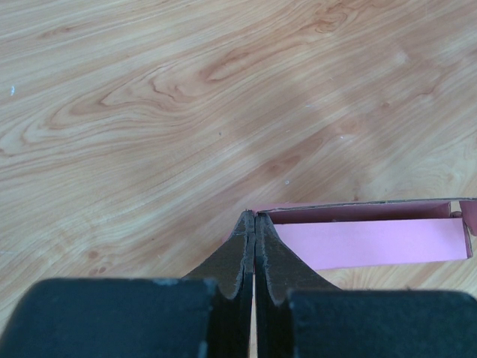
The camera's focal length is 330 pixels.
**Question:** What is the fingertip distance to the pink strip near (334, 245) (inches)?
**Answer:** 1.6 in.

